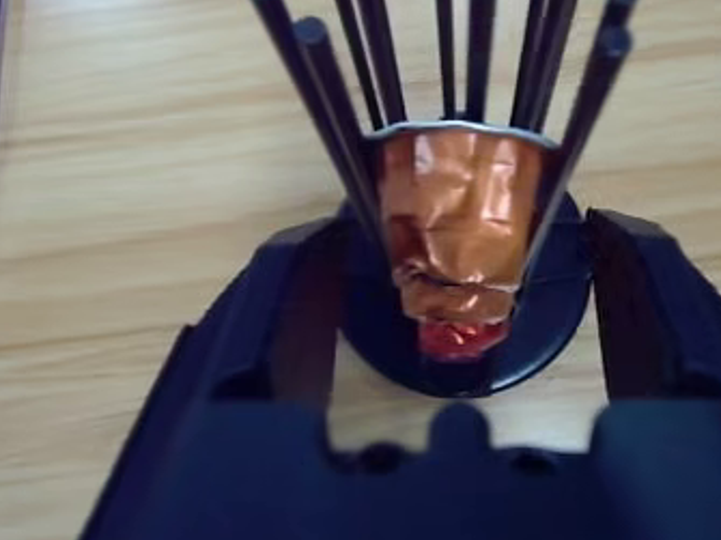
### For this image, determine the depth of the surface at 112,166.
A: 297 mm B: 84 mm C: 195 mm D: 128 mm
A

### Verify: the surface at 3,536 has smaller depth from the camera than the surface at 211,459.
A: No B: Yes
A

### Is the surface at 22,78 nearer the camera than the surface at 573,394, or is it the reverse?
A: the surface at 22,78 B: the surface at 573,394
B

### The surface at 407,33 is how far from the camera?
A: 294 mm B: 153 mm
A

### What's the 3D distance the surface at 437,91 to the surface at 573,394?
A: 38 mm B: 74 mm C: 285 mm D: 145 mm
D

